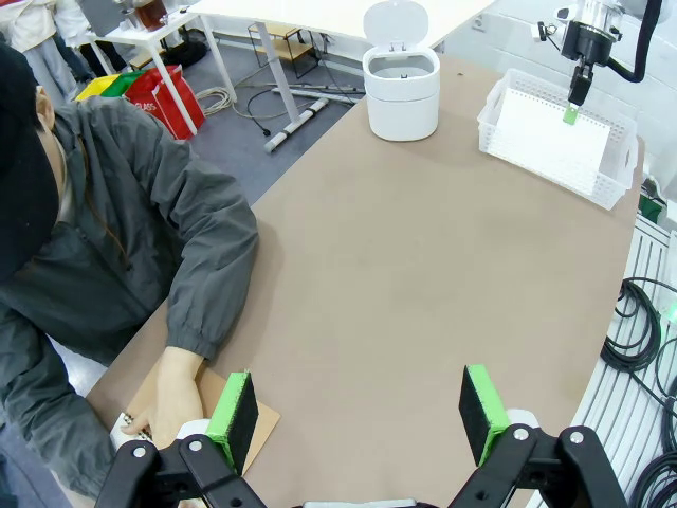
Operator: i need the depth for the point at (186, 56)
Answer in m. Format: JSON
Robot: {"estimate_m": 2.796}
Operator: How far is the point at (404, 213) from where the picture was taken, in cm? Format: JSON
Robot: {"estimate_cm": 59.6}
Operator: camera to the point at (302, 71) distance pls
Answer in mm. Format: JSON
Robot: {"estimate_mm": 2449}
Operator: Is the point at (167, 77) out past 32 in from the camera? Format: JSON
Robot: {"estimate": true}
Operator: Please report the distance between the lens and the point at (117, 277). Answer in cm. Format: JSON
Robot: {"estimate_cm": 57.9}
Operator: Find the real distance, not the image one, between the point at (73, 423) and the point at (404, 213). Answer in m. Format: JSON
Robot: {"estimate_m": 0.605}
